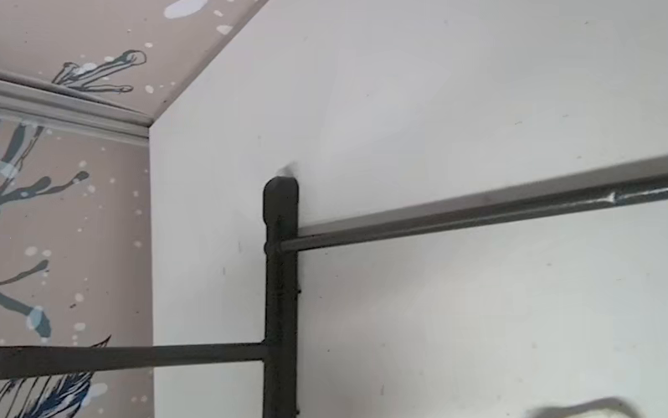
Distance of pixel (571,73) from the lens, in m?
Roughly 0.360 m from the viewpoint.
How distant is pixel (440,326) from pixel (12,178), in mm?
670 mm
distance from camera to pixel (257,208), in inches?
24.4 in, roughly.
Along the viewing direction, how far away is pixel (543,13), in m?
Roughly 0.379 m.
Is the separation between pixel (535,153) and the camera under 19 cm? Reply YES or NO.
NO
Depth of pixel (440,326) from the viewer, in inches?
Around 16.4 in.
